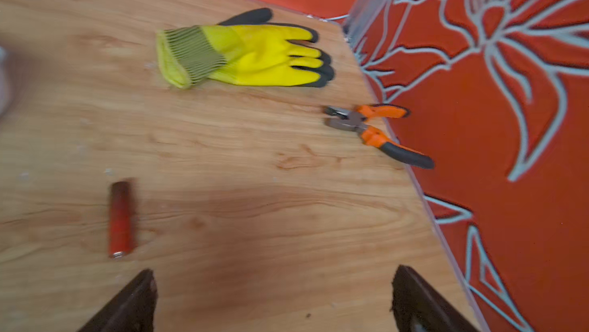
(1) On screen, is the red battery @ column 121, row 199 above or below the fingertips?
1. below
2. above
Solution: 2
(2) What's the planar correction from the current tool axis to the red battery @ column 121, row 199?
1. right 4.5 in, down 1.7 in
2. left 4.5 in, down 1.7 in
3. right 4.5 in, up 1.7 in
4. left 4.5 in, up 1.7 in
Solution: 2
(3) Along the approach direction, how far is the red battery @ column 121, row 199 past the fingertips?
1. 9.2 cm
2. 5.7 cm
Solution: 1
